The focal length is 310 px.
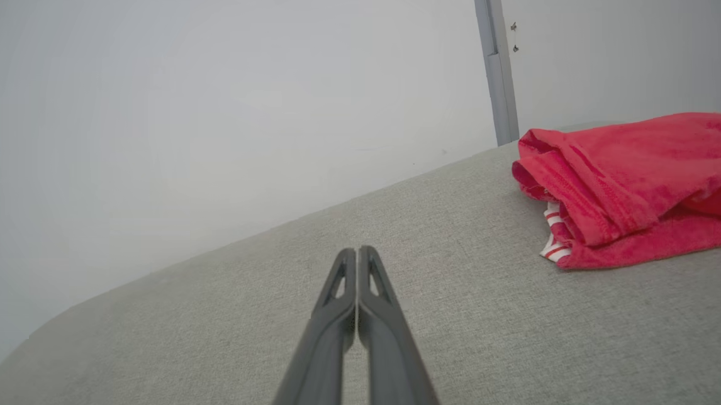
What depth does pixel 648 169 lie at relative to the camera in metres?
0.225

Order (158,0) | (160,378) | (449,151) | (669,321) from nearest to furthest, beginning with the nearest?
(669,321) < (160,378) < (158,0) < (449,151)

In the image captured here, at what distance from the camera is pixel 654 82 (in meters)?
0.603

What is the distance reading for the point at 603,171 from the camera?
24.4cm

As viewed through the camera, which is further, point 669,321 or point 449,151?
point 449,151

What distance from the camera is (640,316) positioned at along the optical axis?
18.3 cm

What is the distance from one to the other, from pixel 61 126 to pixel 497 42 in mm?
800

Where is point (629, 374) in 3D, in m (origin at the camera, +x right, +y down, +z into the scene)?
(0.144, 0.092, 0.163)

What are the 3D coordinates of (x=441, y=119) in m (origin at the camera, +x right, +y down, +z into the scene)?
(0.157, -0.161, 0.601)

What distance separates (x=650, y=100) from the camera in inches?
24.37

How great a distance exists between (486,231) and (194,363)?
0.981ft

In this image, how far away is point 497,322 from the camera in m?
0.215

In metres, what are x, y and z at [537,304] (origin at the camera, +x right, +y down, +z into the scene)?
(0.121, 0.070, 0.214)

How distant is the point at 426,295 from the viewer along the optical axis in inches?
9.93

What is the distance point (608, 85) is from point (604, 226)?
1.809 ft

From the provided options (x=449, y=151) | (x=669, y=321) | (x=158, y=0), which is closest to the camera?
(x=669, y=321)

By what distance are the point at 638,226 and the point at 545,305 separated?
83mm

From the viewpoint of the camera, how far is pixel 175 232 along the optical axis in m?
0.640

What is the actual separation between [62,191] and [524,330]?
31.42 inches

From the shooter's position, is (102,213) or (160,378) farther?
(102,213)

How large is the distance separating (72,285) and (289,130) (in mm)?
635

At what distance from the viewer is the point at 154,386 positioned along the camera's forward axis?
276 mm
